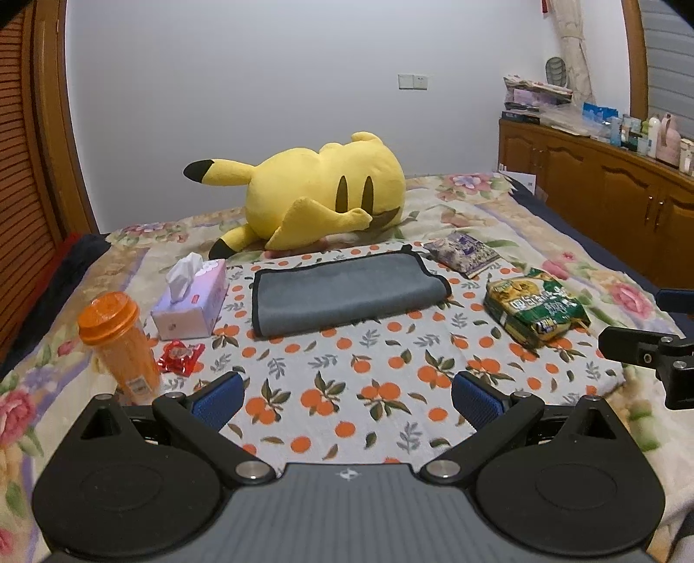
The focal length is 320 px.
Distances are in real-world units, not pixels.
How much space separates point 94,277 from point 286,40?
1480mm

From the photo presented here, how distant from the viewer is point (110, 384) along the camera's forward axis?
0.379m

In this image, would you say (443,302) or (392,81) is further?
(392,81)

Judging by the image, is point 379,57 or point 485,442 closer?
point 485,442

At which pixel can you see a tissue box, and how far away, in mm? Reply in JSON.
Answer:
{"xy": [193, 303], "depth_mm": 432}

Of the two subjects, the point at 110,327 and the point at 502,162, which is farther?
the point at 502,162

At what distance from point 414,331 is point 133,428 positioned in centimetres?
40.8

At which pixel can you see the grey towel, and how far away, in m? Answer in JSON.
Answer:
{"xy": [347, 292], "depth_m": 0.514}

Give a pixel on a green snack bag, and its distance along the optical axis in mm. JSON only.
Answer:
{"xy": [534, 308], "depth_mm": 406}

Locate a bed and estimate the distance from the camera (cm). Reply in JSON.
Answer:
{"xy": [499, 217], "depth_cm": 84.2}

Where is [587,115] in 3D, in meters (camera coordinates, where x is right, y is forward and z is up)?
(1.293, 1.185, 1.011)

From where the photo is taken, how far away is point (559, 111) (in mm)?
1256

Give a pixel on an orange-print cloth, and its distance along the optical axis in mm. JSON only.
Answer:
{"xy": [347, 381], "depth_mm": 375}

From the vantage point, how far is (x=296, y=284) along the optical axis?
547mm

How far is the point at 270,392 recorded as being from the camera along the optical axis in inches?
14.36

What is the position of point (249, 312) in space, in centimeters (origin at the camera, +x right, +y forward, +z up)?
(-16.5, 50.8, -1.9)

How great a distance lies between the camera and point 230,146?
1.517 meters

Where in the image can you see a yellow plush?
[312, 191]

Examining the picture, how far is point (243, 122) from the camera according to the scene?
1.460 meters

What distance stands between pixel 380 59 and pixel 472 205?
1.139 m

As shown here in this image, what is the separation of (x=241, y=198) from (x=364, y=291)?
145.0 cm

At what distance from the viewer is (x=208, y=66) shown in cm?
123.5

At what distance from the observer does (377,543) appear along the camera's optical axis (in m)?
0.040
